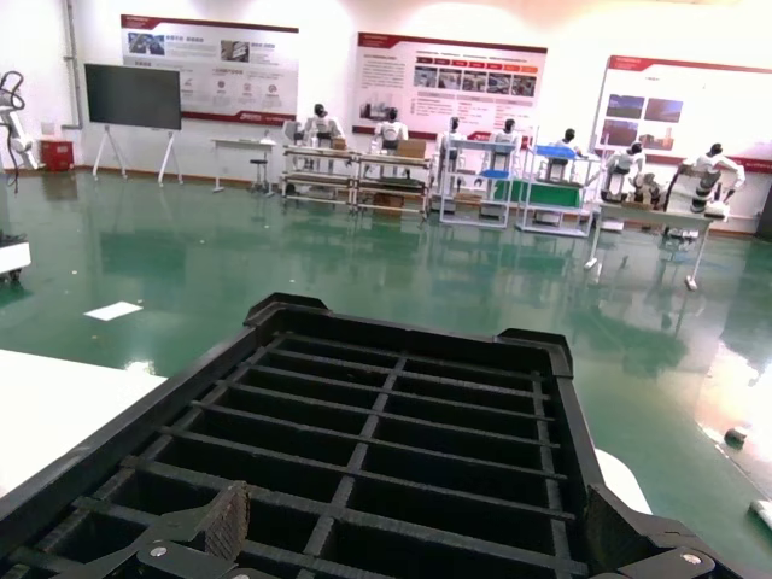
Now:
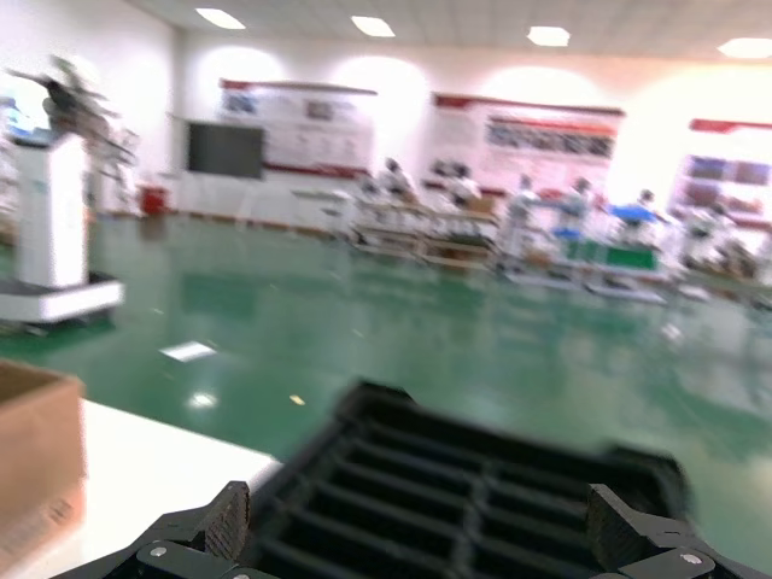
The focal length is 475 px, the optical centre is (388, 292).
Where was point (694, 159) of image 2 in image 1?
[612, 98]
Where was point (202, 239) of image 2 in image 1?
[119, 196]
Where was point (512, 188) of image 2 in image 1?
[441, 131]
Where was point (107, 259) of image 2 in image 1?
[12, 222]
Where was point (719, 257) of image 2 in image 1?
[635, 191]
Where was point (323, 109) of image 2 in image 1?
[241, 49]
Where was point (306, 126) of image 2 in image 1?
[224, 68]
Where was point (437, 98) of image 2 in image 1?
[362, 37]
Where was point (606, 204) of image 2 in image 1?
[532, 144]
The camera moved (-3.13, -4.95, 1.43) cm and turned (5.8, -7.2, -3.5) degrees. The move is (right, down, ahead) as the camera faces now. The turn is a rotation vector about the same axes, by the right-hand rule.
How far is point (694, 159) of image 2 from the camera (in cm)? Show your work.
In image 1: (612, 98)
Lens distortion: small
Without the rotation = (612, 98) rotated by (-5.8, 7.2, 3.5) degrees = (691, 157)
Shift in x = 691 - 694 = -3 px, too small to triangulate
Estimated depth: about 551.8 cm
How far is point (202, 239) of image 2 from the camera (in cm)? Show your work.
In image 1: (119, 196)
Lens distortion: small
Without the rotation = (119, 196) rotated by (-5.8, 7.2, 3.5) degrees = (201, 236)
Shift in y = 236 - 239 = -3 px, too small to triangulate
Estimated depth: about 619.3 cm
